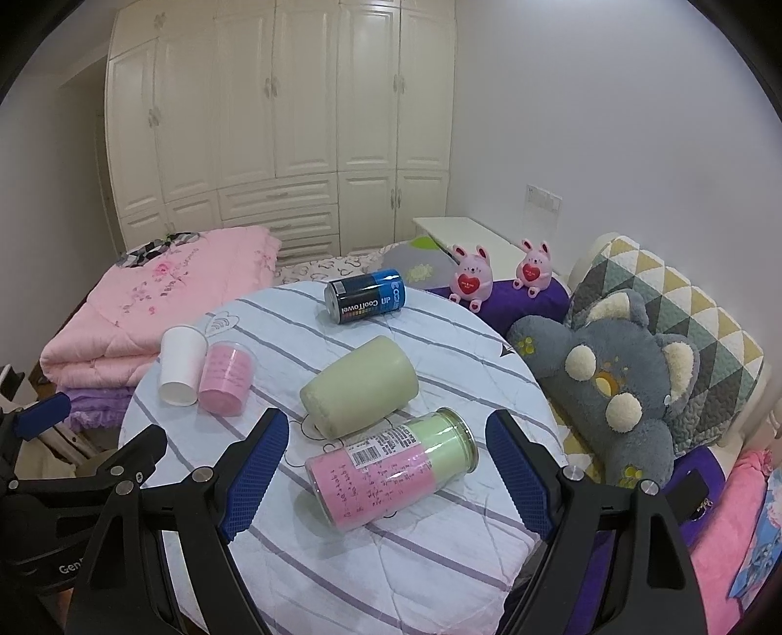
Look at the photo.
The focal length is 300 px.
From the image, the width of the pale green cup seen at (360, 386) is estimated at 7.4 centimeters.
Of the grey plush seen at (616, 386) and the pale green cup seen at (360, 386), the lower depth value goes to the pale green cup.
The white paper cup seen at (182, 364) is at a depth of 29.7 centimeters.
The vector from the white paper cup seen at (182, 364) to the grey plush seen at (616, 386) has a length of 82.6 centimeters.
